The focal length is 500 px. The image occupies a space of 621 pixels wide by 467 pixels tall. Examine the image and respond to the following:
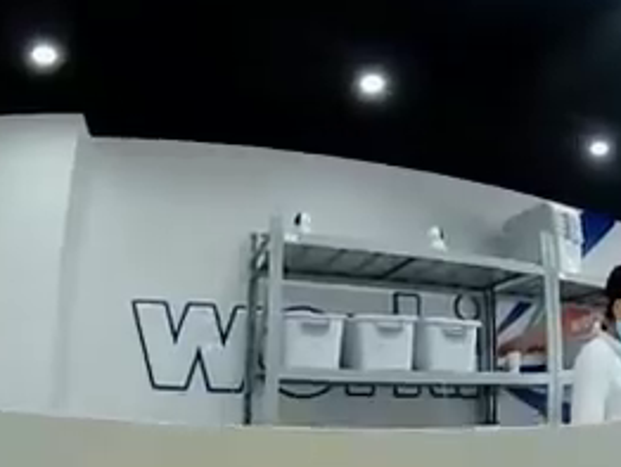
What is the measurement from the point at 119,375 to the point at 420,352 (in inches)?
58.09

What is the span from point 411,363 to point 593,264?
2146mm

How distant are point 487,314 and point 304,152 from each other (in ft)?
4.829

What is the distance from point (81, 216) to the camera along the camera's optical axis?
248.5cm

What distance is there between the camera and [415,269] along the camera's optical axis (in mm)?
2558

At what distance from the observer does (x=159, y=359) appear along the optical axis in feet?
7.831

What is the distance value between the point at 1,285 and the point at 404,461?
2.398 meters

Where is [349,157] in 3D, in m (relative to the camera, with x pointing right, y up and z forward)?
(0.249, 0.471, 3.088)

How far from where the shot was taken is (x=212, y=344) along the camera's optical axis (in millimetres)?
2481

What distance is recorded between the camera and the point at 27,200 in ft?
7.188

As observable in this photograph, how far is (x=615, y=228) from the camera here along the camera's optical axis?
11.827 ft

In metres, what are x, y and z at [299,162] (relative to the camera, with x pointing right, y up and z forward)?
(-0.055, 0.422, 2.966)

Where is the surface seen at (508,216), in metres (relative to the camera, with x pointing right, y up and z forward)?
(1.368, 0.159, 3.277)

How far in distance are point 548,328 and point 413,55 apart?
1.612m

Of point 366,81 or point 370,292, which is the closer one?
point 366,81

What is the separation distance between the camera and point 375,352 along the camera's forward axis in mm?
2105

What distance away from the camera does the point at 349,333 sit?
215.7 cm

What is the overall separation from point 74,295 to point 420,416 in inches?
78.84

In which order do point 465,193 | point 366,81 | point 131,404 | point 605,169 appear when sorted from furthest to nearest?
point 605,169 → point 465,193 → point 366,81 → point 131,404

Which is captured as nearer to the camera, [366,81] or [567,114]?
[366,81]

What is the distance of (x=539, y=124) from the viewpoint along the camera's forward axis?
3145 millimetres

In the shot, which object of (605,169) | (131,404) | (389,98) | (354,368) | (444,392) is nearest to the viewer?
(354,368)

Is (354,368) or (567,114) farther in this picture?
(567,114)
